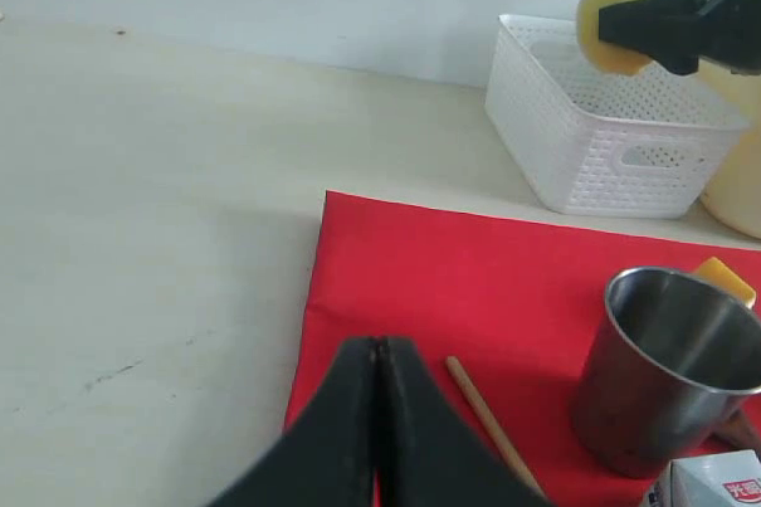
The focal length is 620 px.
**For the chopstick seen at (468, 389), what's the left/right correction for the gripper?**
Best guess: 4.7 cm right.

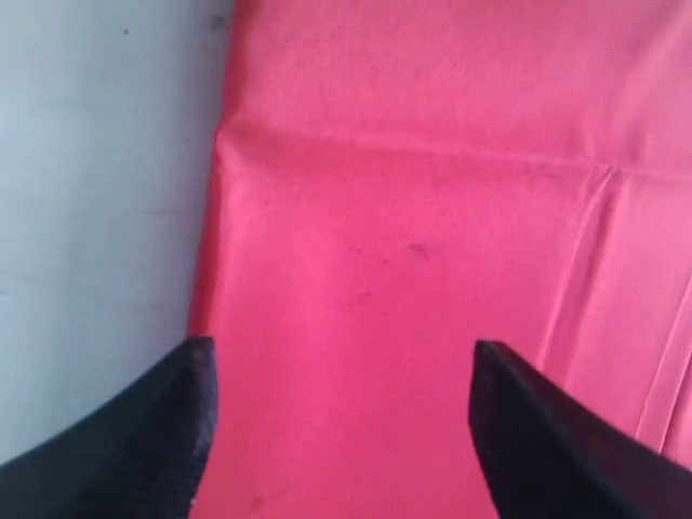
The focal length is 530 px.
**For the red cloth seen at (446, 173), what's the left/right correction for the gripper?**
Best guess: 3.9 cm right.

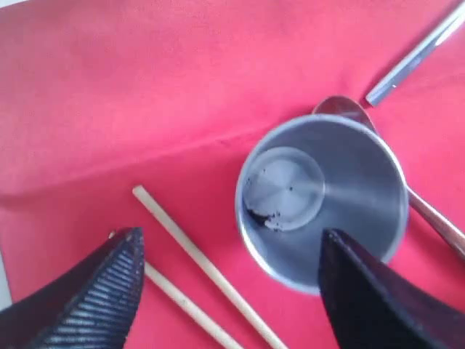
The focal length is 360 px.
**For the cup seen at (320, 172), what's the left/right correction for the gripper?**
Best guess: 5.8 cm right.

